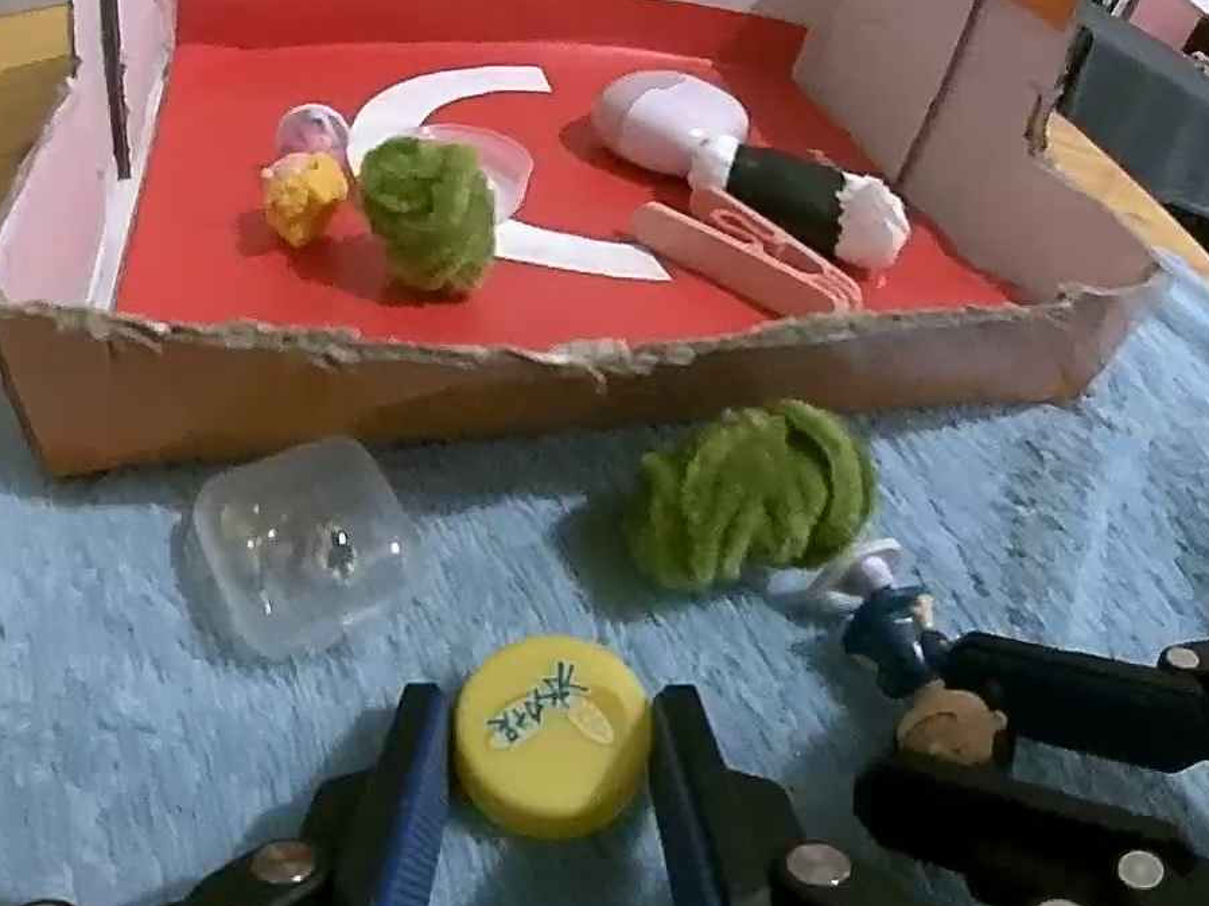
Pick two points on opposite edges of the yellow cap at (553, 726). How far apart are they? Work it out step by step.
Actual span ≈ 3.0 cm
Edge pixels: (553, 636), (553, 842)
Span in the image = 842 − 636 = 206 px
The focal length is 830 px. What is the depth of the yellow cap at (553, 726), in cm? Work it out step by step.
Depth = focal length × actual span ÷ span in the image = 830 × 3.0 ÷ 206 = 12.1 cm
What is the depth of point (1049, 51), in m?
0.20
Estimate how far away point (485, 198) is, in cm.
16.5
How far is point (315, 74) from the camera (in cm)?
24.9
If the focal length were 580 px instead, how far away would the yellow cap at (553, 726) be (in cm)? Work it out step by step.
Depth = focal length × actual span ÷ span in the image = 580 × 3.0 ÷ 206 = 8.4 cm
